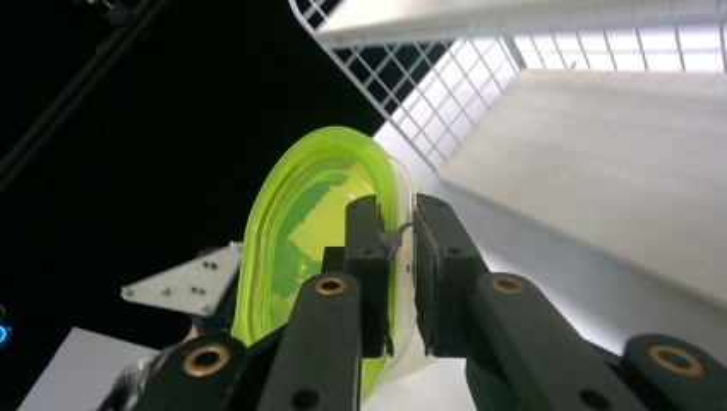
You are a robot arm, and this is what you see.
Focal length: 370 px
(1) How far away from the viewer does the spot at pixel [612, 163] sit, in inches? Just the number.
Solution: 10.7
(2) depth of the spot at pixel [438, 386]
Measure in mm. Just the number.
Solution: 284
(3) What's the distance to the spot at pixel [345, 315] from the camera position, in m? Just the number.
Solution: 0.064
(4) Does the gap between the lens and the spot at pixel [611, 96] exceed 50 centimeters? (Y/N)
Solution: N
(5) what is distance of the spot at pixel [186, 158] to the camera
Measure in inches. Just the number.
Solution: 40.7
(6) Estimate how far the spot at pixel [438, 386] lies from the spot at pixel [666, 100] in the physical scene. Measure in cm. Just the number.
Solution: 27.3
